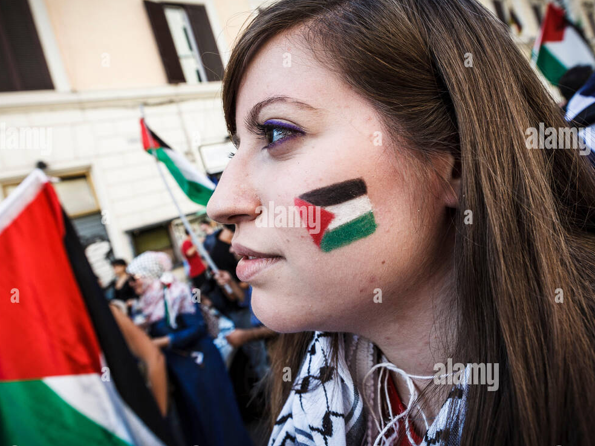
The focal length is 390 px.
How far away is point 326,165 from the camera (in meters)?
0.97

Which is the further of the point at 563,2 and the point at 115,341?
the point at 563,2

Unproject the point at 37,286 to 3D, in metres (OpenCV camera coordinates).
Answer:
(-1.00, 0.24, 1.47)

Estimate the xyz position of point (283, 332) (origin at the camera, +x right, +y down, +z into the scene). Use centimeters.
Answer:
(-4, 28, 100)

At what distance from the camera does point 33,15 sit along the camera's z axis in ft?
17.3

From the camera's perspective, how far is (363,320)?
1062 mm

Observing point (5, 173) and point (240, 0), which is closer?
point (5, 173)

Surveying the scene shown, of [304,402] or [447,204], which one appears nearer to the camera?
[447,204]

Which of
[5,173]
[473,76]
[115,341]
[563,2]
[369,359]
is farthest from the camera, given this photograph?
[563,2]

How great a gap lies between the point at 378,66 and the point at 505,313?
0.68 metres

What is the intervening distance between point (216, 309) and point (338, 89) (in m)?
3.33

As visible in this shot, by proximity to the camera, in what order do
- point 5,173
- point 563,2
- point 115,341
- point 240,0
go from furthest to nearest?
point 563,2 → point 240,0 → point 5,173 → point 115,341

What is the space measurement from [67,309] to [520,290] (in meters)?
1.60

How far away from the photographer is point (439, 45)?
1054 millimetres

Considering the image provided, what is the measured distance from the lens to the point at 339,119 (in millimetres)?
987

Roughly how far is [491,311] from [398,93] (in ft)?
1.95

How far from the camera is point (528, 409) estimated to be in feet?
2.59

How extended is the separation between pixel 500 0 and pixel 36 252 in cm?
1557

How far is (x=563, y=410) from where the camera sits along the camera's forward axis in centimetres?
79

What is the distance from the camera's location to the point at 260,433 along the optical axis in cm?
242

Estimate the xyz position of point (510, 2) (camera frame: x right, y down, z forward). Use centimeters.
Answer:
(701, -722, 1352)

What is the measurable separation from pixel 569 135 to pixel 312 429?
1.16 m

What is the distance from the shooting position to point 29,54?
527 cm
